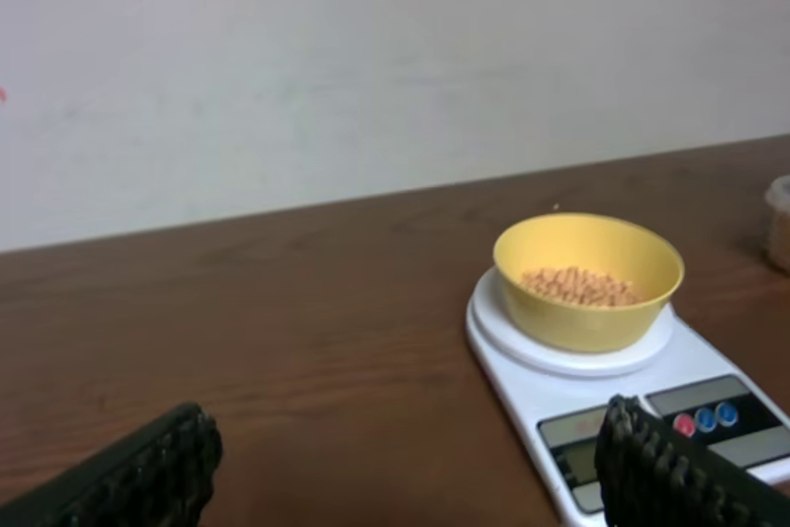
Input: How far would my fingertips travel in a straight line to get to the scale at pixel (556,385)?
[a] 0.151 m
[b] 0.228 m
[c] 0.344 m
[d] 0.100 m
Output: [b] 0.228 m
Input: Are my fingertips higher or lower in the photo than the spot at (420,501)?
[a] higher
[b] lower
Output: [a] higher
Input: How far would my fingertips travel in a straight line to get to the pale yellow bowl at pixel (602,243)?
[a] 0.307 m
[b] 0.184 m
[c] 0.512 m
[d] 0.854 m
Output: [a] 0.307 m
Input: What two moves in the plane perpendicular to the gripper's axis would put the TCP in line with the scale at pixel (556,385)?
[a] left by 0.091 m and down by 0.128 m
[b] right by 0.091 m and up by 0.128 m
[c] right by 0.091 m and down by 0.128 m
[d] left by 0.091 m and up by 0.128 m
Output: [c] right by 0.091 m and down by 0.128 m
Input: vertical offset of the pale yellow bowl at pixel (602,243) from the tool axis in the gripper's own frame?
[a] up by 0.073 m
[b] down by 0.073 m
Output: [b] down by 0.073 m
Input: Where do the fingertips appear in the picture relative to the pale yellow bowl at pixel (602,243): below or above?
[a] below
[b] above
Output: [a] below
